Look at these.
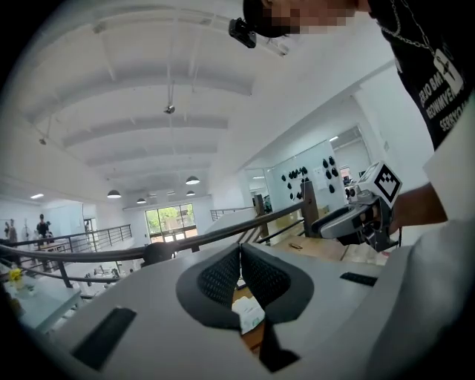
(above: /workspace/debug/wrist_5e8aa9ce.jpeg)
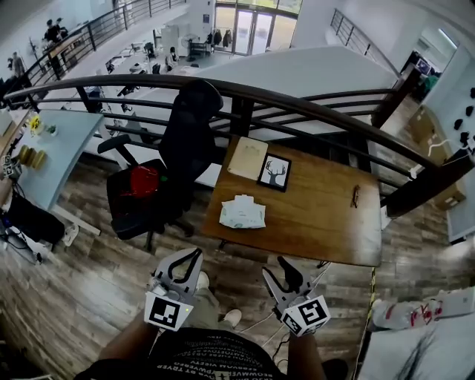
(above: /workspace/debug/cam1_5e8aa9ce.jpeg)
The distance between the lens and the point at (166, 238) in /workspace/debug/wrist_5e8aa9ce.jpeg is 5.7 m.
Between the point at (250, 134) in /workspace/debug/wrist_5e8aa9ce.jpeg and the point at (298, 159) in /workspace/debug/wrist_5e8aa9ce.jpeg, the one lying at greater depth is the point at (298, 159) in /workspace/debug/wrist_5e8aa9ce.jpeg.
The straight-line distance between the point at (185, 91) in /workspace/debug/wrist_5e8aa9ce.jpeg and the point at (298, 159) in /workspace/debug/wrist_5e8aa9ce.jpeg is 3.7 m.
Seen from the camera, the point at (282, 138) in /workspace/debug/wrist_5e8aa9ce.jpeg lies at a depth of 1.9 m.
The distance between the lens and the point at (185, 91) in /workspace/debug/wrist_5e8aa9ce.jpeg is 1.8 m.
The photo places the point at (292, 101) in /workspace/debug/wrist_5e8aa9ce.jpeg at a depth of 1.4 m.
